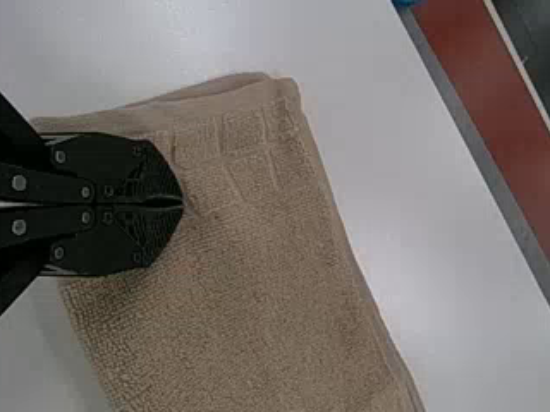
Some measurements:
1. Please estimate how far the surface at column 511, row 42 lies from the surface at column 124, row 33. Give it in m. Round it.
They're about 2.6 m apart.
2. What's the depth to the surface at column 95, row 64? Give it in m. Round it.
0.4 m or so.
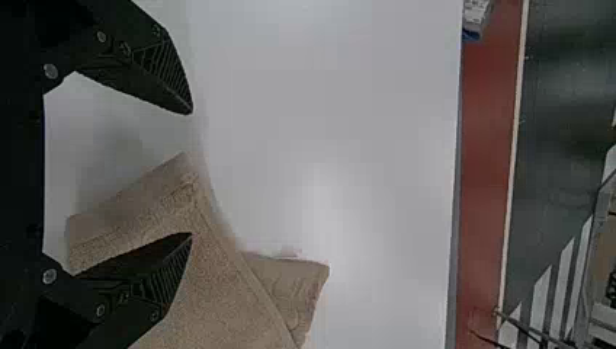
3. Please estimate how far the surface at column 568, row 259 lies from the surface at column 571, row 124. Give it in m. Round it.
They're about 2.2 m apart.
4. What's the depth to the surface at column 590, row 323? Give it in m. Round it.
5.7 m or so.
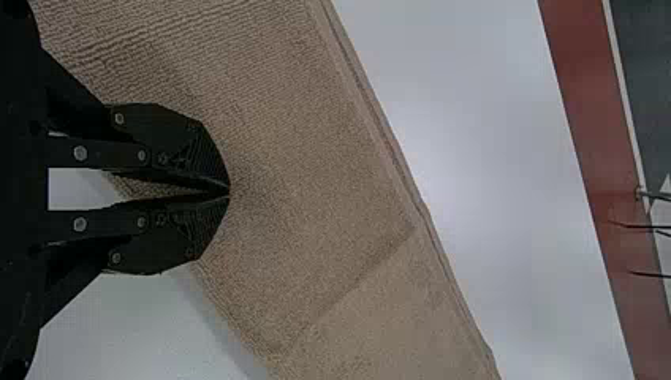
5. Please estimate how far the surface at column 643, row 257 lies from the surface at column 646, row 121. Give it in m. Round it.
They're about 1.1 m apart.
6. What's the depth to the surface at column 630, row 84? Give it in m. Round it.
2.5 m or so.
